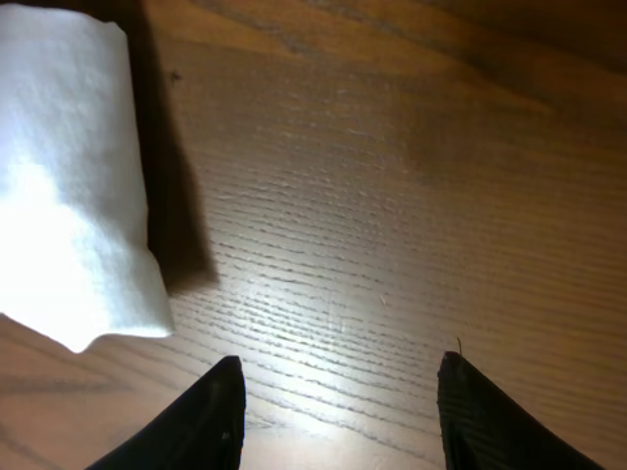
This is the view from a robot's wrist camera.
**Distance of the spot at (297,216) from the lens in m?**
About 0.194 metres.

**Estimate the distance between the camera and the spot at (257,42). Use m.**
About 0.180 metres.

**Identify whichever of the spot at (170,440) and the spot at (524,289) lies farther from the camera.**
The spot at (524,289).

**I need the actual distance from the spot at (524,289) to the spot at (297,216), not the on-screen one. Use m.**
About 0.107 metres.

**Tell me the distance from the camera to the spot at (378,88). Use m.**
About 0.175 metres.

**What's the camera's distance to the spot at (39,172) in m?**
About 0.153 metres.

